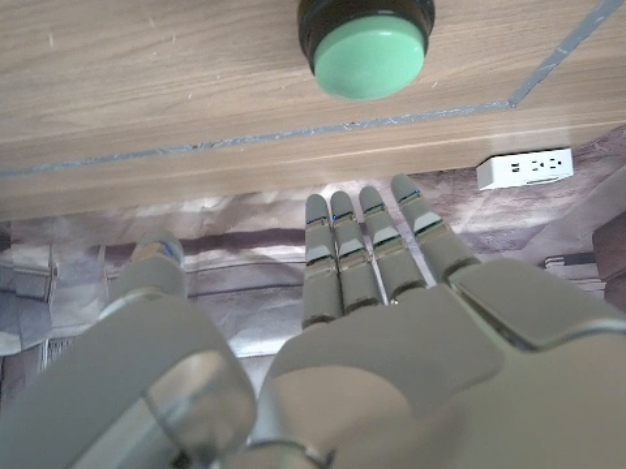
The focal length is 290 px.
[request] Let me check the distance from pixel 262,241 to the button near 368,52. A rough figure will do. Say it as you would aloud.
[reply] Nineteen inches
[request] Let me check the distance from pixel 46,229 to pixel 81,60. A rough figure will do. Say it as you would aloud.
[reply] Twenty-eight inches
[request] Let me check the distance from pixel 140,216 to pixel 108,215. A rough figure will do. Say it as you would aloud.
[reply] Three inches
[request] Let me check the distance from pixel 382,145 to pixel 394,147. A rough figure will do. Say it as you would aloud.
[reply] One inch
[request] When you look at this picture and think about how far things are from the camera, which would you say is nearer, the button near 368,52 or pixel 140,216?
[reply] The button near 368,52
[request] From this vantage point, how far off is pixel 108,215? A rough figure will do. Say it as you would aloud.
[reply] Twenty-eight inches
